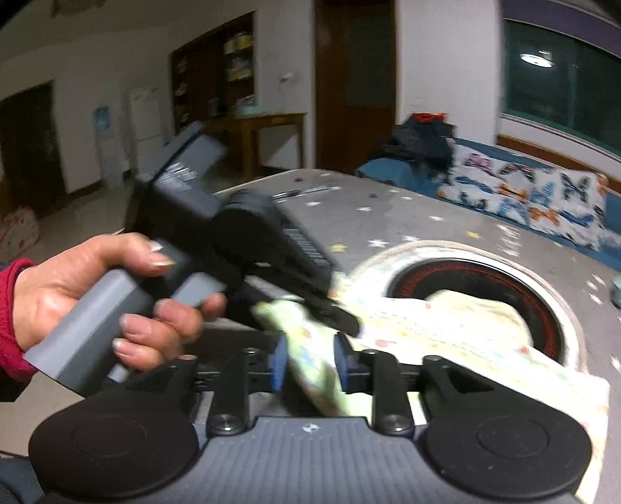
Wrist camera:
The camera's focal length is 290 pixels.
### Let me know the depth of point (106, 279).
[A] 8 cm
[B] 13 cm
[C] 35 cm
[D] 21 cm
[B]

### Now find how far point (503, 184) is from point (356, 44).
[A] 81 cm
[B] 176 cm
[B]

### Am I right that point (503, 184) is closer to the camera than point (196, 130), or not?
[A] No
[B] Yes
[A]

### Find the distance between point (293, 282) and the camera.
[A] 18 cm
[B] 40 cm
[A]

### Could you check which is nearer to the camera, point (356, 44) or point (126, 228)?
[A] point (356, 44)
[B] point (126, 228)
[B]

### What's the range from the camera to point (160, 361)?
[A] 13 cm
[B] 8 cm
[A]

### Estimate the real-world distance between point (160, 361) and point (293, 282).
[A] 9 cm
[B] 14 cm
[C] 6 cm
[A]

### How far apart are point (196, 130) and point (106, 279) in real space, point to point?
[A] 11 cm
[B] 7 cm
[A]

